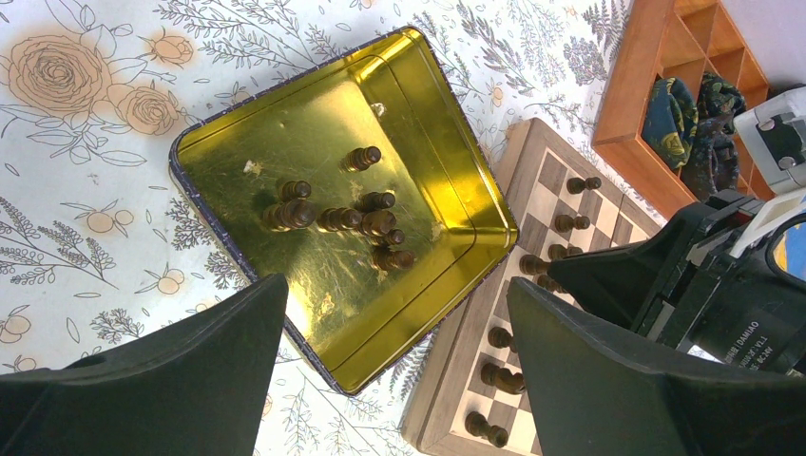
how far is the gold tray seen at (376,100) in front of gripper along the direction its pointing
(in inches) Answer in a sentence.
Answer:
The forward offset of the gold tray seen at (376,100) from the gripper's fingertips along the approach axis is 7.1 in.
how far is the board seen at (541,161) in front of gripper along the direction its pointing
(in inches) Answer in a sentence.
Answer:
The forward offset of the board seen at (541,161) from the gripper's fingertips along the approach axis is 7.7 in.
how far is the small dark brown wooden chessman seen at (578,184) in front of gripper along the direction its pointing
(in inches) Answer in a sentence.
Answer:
The forward offset of the small dark brown wooden chessman seen at (578,184) from the gripper's fingertips along the approach axis is 7.4 in.
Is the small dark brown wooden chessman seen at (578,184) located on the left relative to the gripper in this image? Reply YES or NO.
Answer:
NO
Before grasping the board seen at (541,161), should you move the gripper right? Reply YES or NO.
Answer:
YES
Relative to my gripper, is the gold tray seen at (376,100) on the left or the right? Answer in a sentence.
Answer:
To center on the gold tray seen at (376,100), the arm must translate left.
